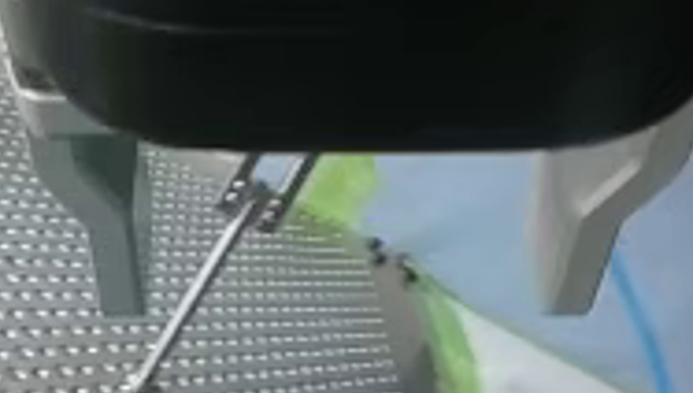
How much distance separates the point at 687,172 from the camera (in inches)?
53.56

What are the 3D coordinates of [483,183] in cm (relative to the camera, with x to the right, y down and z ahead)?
(14.8, -1.4, 124.3)

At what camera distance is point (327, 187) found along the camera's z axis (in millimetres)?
964

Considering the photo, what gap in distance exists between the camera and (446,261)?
1.148 m

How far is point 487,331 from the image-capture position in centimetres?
92.9

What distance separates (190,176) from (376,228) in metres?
0.338

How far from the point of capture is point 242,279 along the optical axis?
0.730m

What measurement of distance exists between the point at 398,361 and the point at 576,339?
41.5 centimetres

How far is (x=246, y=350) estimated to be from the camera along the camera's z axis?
25.33 inches

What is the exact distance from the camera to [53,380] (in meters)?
0.505

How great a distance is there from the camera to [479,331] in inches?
36.01

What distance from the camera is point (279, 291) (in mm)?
748

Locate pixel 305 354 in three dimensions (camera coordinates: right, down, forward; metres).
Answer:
(-0.025, 0.097, 0.686)

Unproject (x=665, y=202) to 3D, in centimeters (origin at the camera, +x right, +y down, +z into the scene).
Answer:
(35.9, 0.7, 131.2)
